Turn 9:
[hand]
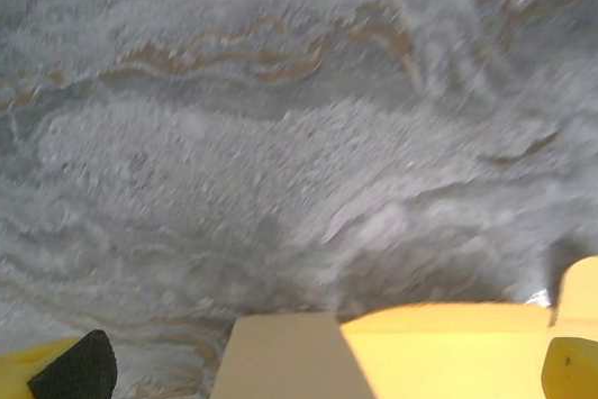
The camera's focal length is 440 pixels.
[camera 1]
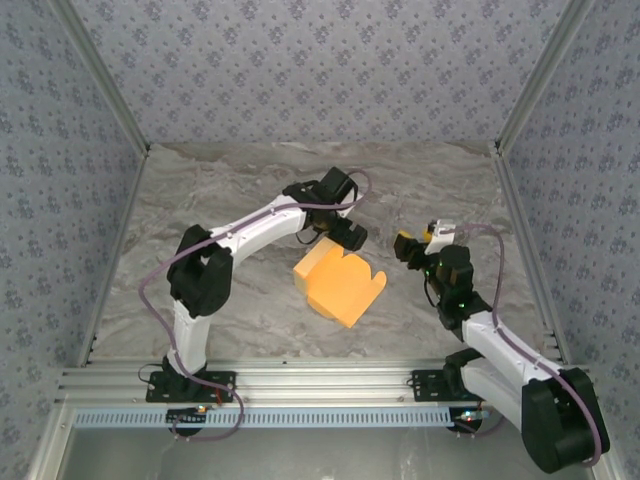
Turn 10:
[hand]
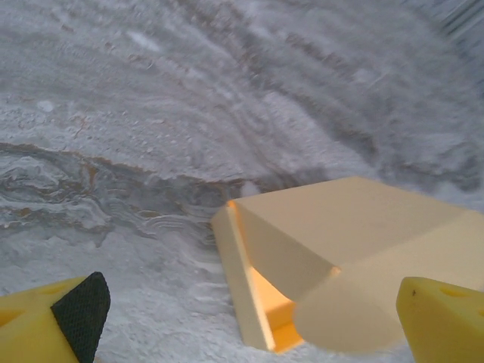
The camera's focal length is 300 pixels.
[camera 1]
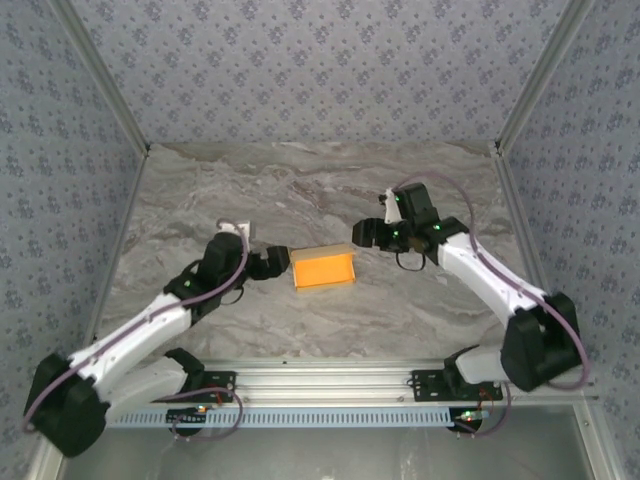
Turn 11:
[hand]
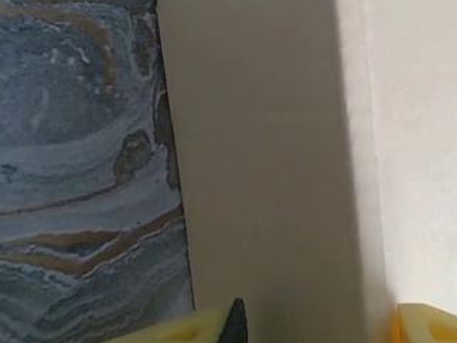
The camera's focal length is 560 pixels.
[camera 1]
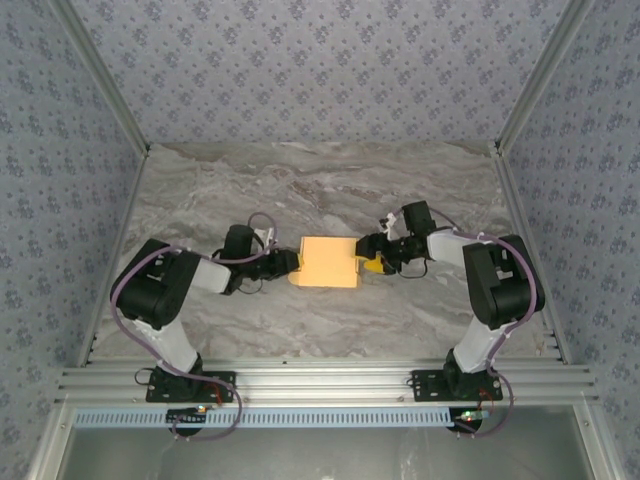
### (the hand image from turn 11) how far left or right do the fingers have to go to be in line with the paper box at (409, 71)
Right 1.7 centimeters

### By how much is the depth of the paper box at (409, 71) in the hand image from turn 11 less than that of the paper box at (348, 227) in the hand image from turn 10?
8.6 centimeters

